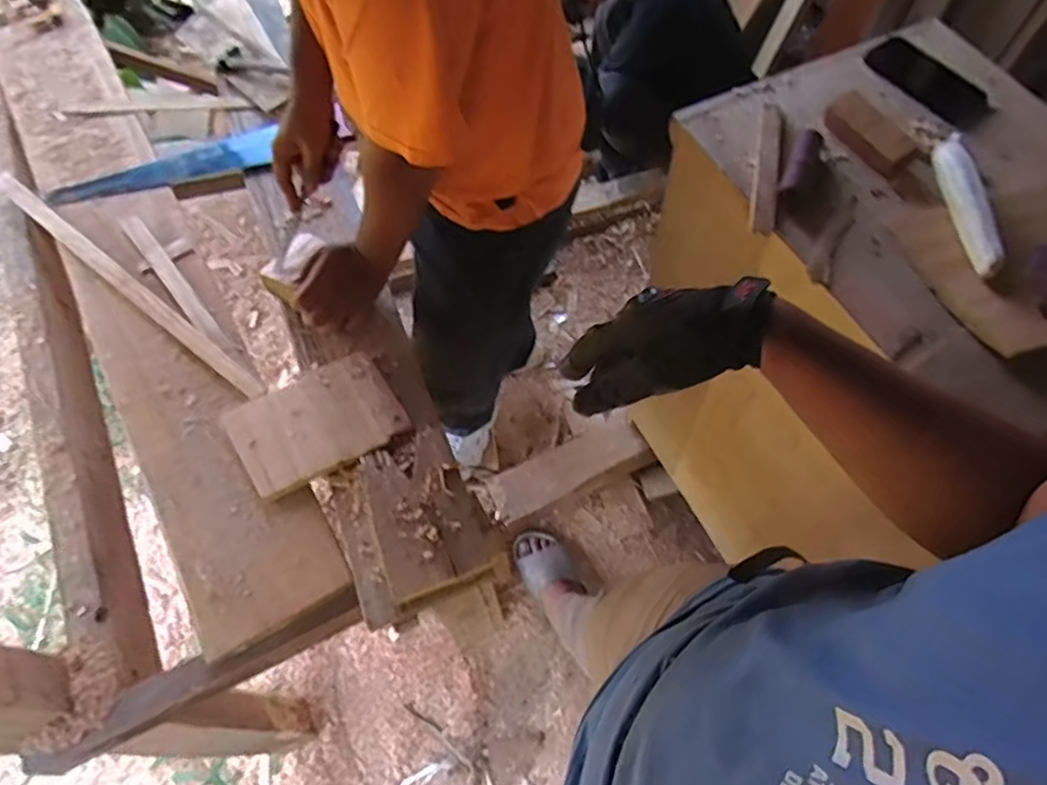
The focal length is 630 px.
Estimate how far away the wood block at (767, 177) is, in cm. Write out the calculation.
Endpoints: (769, 104), (760, 233)
True size ≈ 15.7 cm
Apparent size = sqrt((769 - 760)^2 + (233 - 104)^2) = 129 px
Depth = focal length * true size / apparent size = 630 * 15.7 / 129 = 76.7 cm
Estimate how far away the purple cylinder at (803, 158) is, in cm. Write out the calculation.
Endpoints: (815, 129), (790, 195)
True size ≈ 8.4 cm
Apparent size = sqrt((815 - 790)^2 + (195 - 129)^2) = 71 px
Depth = focal length * true size / apparent size = 630 * 8.4 / 71 = 74.5 cm
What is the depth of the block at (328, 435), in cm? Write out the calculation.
Endpoints: (241, 460), (389, 387)
True size ≈ 21.7 cm
Apparent size = sqrt((389 - 241)^2 + (460 - 387)^2) = 165 px
Depth = focal length * true size / apparent size = 630 * 21.7 / 165 = 82.9 cm
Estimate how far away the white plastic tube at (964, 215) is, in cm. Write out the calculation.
Endpoints: (942, 140), (997, 274)
True size ≈ 16.4 cm
Apparent size = sqrt((997 - 942)^2 + (274 - 140)^2) = 145 px
Depth = focal length * true size / apparent size = 630 * 16.4 / 145 = 71.3 cm
